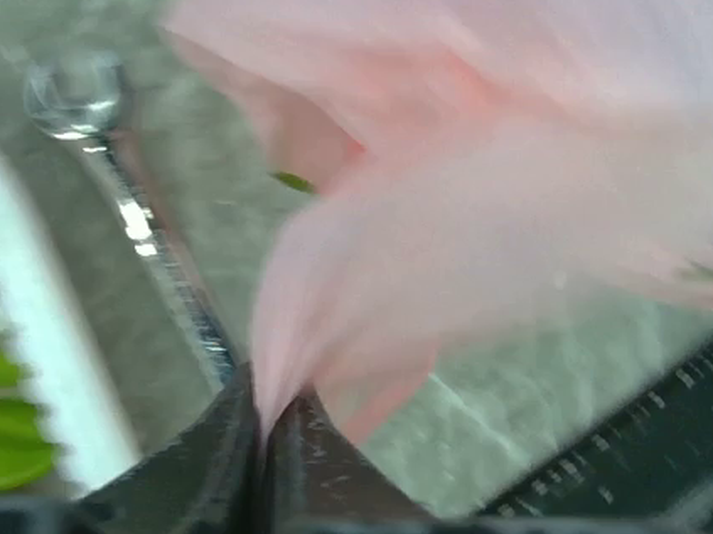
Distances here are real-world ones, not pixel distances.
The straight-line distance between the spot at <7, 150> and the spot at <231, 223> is 10.5 centimetres.
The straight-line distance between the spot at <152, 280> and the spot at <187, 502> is 27.2 centimetres.
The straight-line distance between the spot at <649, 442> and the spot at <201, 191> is 27.9 centimetres.
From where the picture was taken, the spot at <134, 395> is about 33.4 centimetres away.
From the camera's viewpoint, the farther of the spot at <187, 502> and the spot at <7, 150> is the spot at <7, 150>.
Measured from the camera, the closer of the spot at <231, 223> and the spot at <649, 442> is the spot at <231, 223>.
